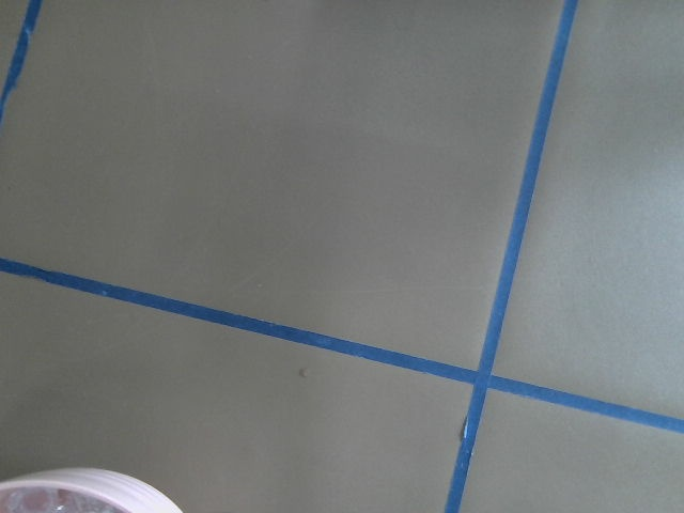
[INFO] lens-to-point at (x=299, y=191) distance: 37.4cm
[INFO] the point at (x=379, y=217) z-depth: 37.3cm
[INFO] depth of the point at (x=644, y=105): 37.7cm
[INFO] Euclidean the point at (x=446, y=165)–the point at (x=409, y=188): 3.3cm
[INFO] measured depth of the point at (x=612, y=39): 38.0cm
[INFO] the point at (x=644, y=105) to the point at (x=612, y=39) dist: 5.7cm
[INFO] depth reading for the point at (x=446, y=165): 37.5cm
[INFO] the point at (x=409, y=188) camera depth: 37.4cm
